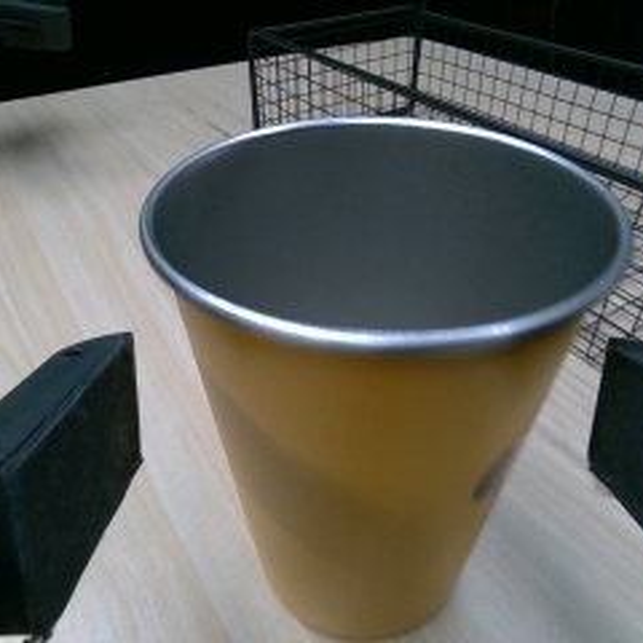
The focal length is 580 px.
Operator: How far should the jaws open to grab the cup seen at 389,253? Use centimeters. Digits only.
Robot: 7.4
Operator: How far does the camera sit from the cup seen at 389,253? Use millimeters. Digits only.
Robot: 151
